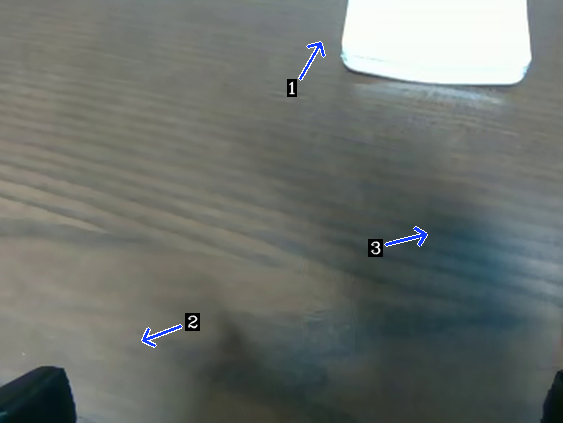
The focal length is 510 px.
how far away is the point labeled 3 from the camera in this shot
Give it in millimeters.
Roughly 191 millimetres.
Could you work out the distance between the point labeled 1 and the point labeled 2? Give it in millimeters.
Roughly 153 millimetres.
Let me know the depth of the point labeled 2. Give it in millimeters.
Roughly 182 millimetres.
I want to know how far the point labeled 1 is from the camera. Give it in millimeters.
Roughly 240 millimetres.
